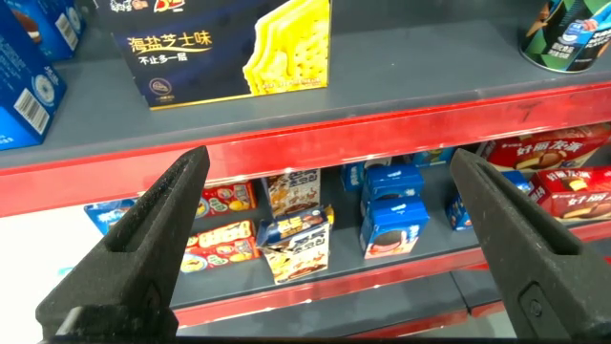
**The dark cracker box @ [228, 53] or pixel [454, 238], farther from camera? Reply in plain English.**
As for the dark cracker box @ [228, 53] and pixel [454, 238], the farther away is pixel [454, 238].

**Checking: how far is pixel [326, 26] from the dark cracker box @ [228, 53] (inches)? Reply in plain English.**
In the real scene, pixel [326, 26] and the dark cracker box @ [228, 53] are separated by 3.2 inches, point to point.

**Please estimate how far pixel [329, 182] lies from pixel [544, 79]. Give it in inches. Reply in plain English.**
From pixel [329, 182] to pixel [544, 79] it is 17.7 inches.

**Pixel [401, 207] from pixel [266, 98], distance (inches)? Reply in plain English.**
The segment joining pixel [401, 207] and pixel [266, 98] has a length of 13.5 inches.

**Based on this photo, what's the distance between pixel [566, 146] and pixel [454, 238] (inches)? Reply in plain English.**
The segment joining pixel [566, 146] and pixel [454, 238] has a length of 12.0 inches.

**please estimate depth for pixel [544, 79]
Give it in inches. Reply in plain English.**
The camera sees pixel [544, 79] at a depth of 11.4 inches.

